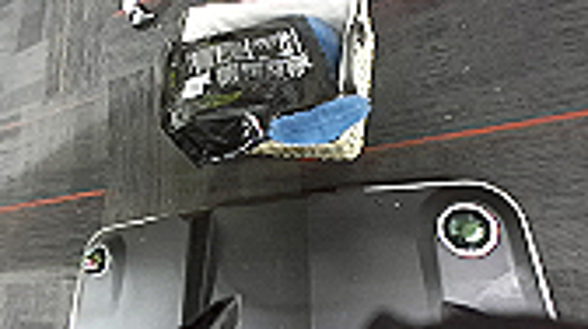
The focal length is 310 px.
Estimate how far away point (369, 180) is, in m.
0.63
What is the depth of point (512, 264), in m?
0.29
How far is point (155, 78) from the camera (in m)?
0.92
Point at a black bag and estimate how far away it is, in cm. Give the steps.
Pixel: (246, 75)
Edges: (162, 110), (328, 70)
Size in the image = √((328 - 162)² + (110 - 70)²) = 171 px
Real size ≈ 27.6 cm
Depth = focal length · real size / size in the image = 310 · 27.6 / 171 = 50.0 cm
